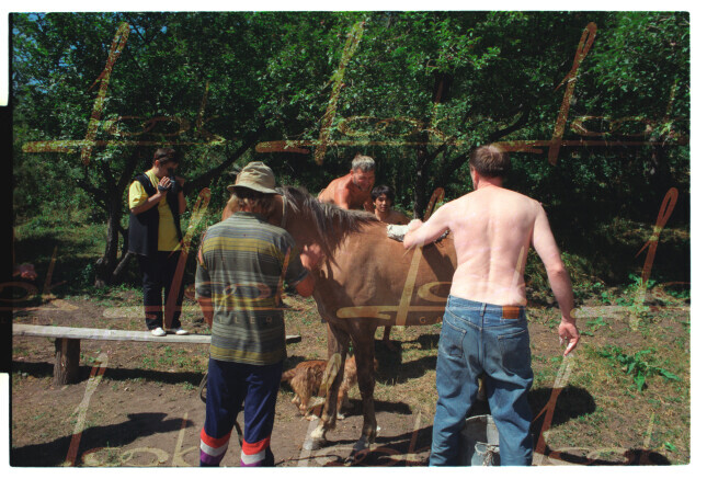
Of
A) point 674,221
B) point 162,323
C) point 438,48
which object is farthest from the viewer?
point 674,221

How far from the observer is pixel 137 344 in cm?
507

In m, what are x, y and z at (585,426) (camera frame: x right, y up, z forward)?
(1.97, -1.59, 3.55)

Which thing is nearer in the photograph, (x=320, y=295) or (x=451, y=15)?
(x=320, y=295)

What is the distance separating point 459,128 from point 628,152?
3485 millimetres

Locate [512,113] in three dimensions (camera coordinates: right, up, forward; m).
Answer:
(2.24, 1.78, 5.92)

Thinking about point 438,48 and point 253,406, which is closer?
point 253,406

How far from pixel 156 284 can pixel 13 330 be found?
4.77 feet

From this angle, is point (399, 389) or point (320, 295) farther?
point (399, 389)

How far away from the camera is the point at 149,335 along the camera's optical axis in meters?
4.05

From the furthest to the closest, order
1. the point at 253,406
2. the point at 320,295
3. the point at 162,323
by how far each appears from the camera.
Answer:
the point at 162,323
the point at 320,295
the point at 253,406

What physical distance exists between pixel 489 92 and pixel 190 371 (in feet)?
16.7

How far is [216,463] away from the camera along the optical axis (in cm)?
237

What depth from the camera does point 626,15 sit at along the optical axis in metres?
3.78

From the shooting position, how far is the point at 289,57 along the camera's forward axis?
548cm

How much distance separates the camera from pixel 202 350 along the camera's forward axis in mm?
5094

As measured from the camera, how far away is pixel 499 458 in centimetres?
248

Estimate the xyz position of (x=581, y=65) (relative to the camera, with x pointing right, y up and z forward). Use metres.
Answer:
(2.73, 2.08, 5.02)

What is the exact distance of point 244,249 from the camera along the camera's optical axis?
7.39 ft

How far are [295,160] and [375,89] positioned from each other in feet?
11.9

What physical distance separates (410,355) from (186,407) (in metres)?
2.48

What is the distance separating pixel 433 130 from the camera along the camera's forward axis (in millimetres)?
5672

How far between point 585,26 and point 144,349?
626 centimetres
